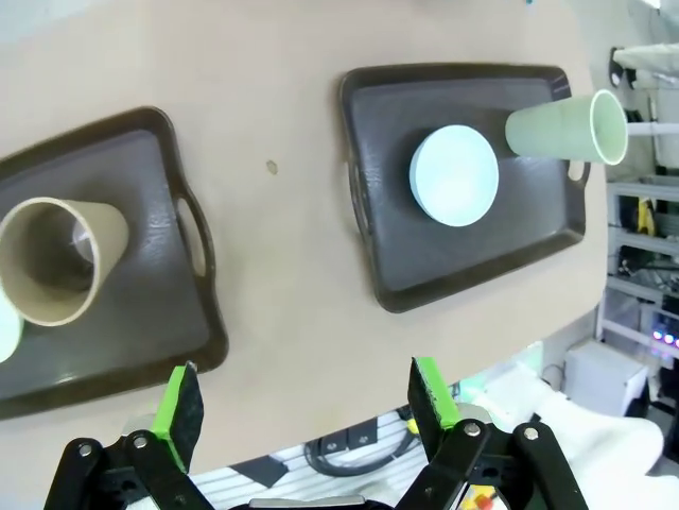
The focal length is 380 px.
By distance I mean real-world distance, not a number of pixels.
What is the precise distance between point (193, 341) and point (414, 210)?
30.1 cm

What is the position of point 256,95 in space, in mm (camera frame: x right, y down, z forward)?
(-87, -178, 383)

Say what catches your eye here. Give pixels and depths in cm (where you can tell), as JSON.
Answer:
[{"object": "blue bowl", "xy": [454, 175], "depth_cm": 40.9}, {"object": "brown cup", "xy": [58, 258]}]

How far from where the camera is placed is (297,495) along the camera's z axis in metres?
0.675

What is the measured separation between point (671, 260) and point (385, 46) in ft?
7.085

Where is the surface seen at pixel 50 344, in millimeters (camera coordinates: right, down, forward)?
(-332, 97, 352)

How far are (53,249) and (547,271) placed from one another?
0.674m

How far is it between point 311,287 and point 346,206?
0.101 meters

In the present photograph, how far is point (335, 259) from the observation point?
1.468ft

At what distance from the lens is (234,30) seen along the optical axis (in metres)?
0.360

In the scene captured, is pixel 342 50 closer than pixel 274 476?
Yes

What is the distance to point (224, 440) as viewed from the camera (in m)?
0.447

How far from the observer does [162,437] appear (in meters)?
0.095

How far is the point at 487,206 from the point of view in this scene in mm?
431

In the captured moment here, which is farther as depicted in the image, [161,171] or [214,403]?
[214,403]

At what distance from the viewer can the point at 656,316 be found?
2.223m

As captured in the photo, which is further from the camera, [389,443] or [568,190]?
[389,443]

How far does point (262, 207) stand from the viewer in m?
0.409
